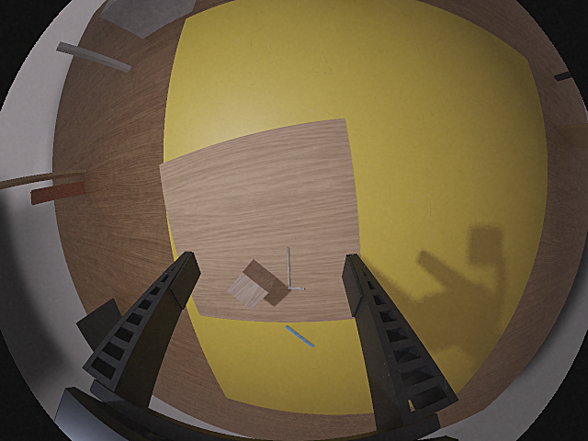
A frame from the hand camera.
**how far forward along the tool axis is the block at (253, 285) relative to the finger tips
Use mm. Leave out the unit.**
94

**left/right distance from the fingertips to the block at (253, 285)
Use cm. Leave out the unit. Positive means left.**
+3.9

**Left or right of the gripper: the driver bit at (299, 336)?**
right

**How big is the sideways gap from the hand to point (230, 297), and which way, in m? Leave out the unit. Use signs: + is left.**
+0.094

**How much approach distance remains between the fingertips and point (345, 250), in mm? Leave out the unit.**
129

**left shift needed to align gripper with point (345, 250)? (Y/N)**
N.

